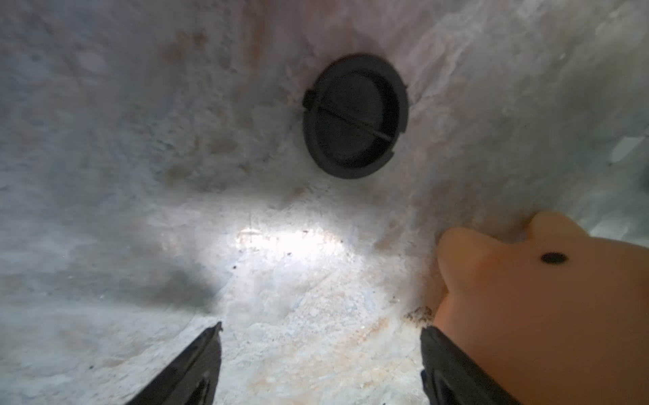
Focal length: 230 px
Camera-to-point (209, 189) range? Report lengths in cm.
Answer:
approx. 7.9 centimetres
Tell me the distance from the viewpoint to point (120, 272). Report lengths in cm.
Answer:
approx. 8.4 centimetres
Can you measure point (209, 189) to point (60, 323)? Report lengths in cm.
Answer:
approx. 8.0 centimetres
